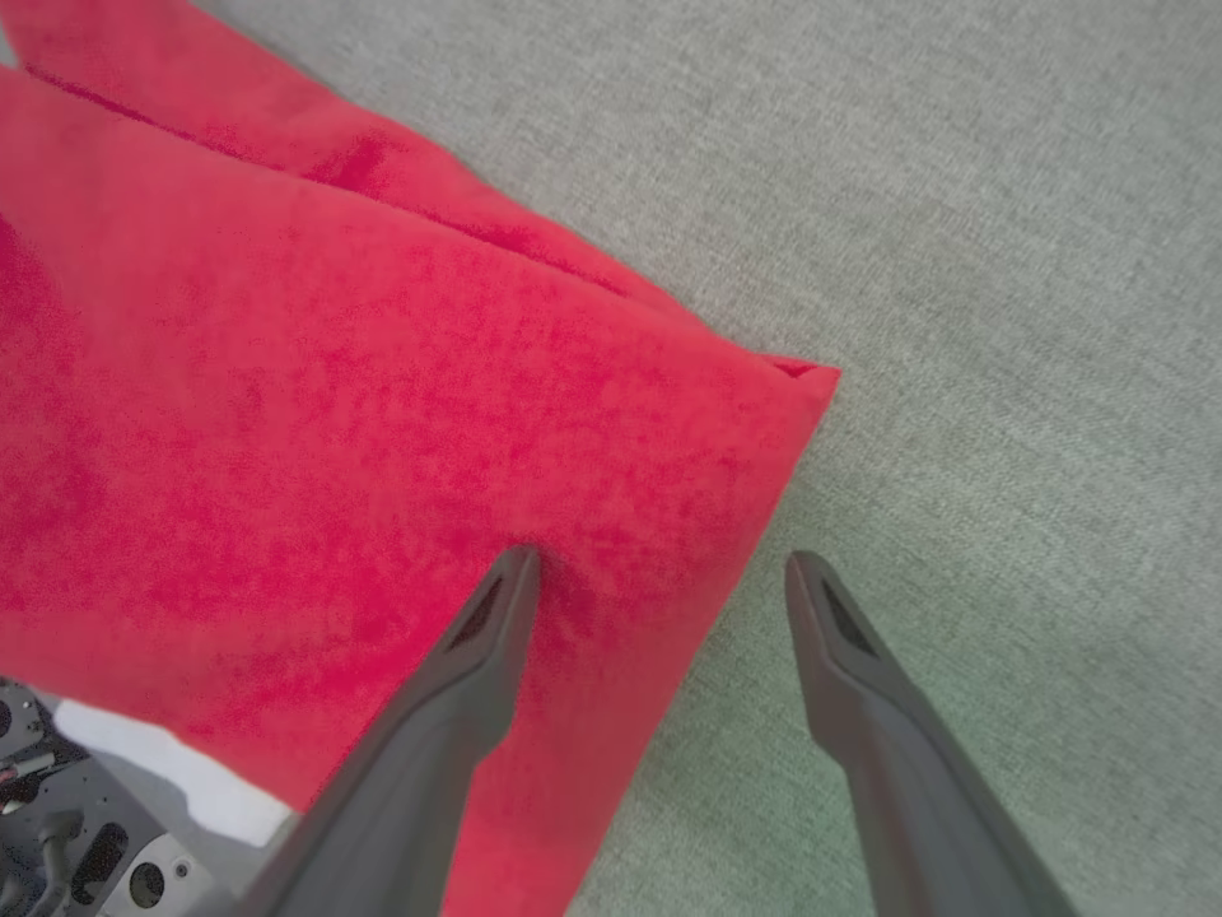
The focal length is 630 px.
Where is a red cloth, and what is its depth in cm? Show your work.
Pixel: (250, 377)
Edges: (81, 699), (384, 120)
Apparent size = √((384 − 81)² + (699 − 120)²) = 653 px
True size ≈ 14.9 cm
Distance from the camera = focal length × true size / apparent size = 630 × 14.9 / 653 = 14.4 cm
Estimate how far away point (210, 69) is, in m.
0.144
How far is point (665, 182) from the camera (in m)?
0.144
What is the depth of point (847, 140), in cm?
14.1
